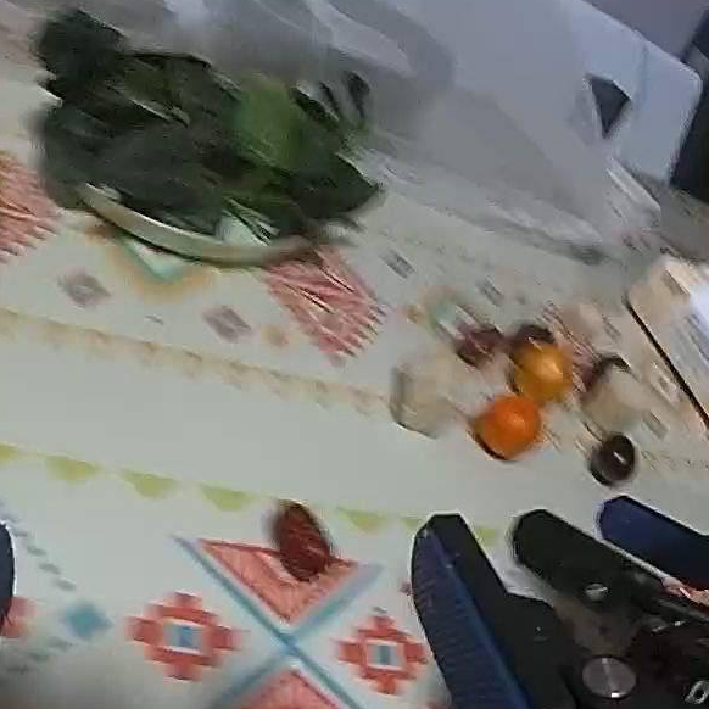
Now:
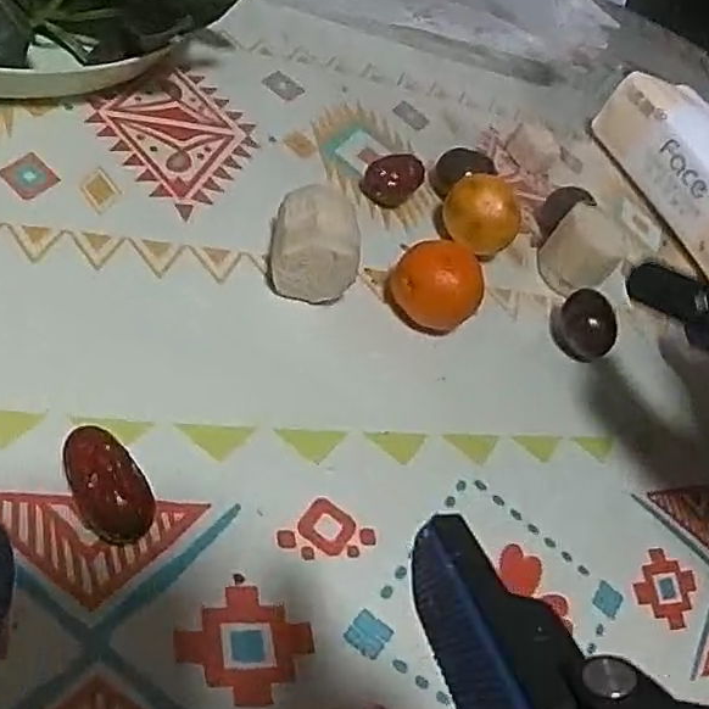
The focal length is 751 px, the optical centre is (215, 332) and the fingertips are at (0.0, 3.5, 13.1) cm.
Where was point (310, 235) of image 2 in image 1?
[431, 386]
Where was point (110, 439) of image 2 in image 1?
[307, 512]
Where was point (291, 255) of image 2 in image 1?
[419, 401]
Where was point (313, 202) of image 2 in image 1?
[433, 362]
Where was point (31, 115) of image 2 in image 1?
[221, 273]
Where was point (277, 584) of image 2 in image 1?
[403, 617]
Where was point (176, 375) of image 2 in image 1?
[337, 476]
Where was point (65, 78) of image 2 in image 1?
[251, 249]
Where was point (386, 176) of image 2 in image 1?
[475, 343]
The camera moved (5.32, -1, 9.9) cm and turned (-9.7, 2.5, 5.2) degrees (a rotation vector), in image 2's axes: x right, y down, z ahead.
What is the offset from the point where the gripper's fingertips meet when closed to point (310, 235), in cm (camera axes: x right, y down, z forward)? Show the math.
Same point in image 1: (431, 386)
Lens distortion: too large to triangulate
Depth ≈ 24.2 cm
Right of the camera = (x − centre x) × depth / focal length = (310 − 215) × 24.2 / 751 = 3.1 cm
Down from the camera = (y − centre y) × depth / focal length = (235 − 332) × 24.2 / 751 = -3.1 cm
Offset = (right, down, depth) − fingertips = (3.1, -3.1, 24.2) − (0.0, 3.5, 13.1) = (3.1, -6.6, 11.1) cm
Between the fingers? no
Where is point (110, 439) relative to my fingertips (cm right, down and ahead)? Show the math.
Same point in image 1: (307, 512)
Lens distortion: small
Without the rotation = (307, 512) rotated by (9.7, -2.5, -5.2) degrees = (282, 374)
Disparity in x = 282 − 110 = 172 px
Pixels from centre = 282 − 215 = 67 px
Depth = (focal length × move right − pixels from centre × move ahead) / disparity = (751 × 5.32 − 67 × 9.9) / 172 = (3995.32 − 663.3) / 172 = 3332.02 / 172 = 19.4 cm
Right of the camera = (x − centre x) × depth / focal length = (110 − 215) × 19.4 / 751 = -2.7 cm
Down from the camera = (y − centre y) × depth / focal length = (439 − 332) × 19.4 / 751 = 2.8 cm
Offset = (right, down, depth) − fingertips = (-2.7, 2.8, 19.4) − (0.0, 3.5, 13.1) = (-2.7, -0.7, 6.3) cm
Between the fingers? no
